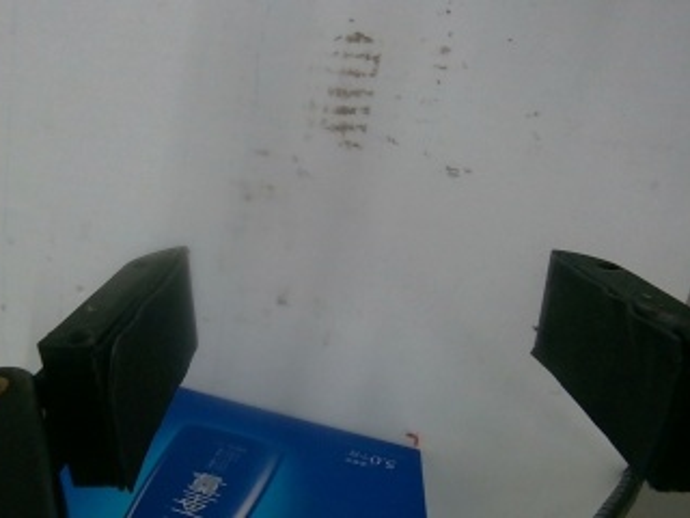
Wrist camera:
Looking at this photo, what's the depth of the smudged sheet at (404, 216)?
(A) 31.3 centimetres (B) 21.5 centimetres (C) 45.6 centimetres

(A)

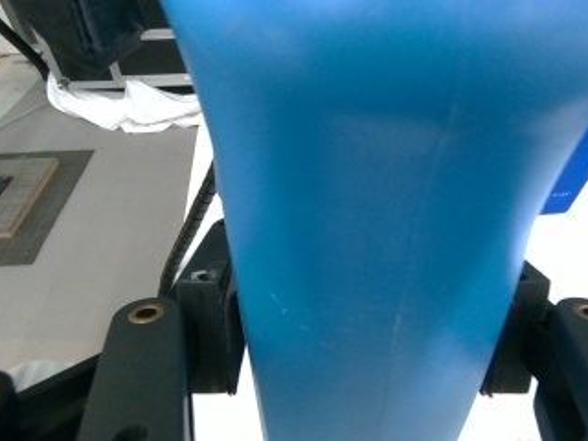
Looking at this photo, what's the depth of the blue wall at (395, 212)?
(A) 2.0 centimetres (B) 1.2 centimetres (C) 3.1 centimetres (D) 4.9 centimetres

(D)

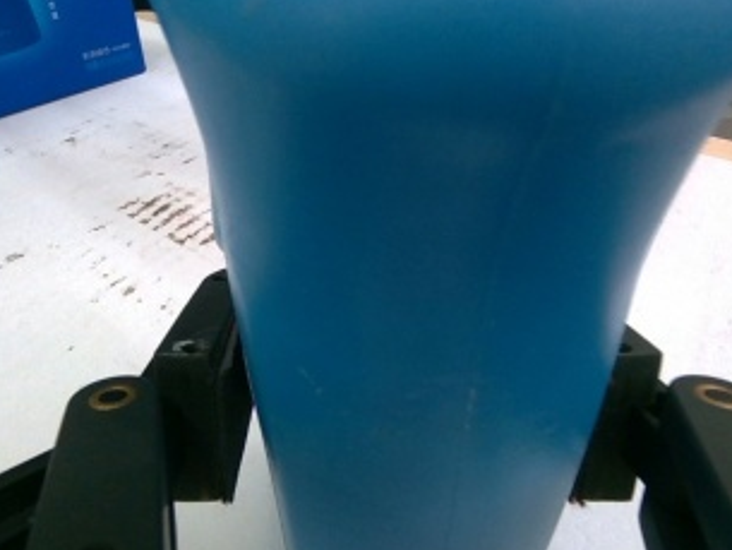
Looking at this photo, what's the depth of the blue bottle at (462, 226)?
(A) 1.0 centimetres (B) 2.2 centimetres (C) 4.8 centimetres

(C)

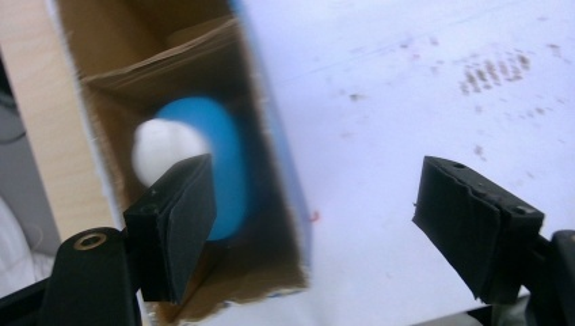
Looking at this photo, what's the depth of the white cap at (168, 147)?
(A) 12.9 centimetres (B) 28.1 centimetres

(A)

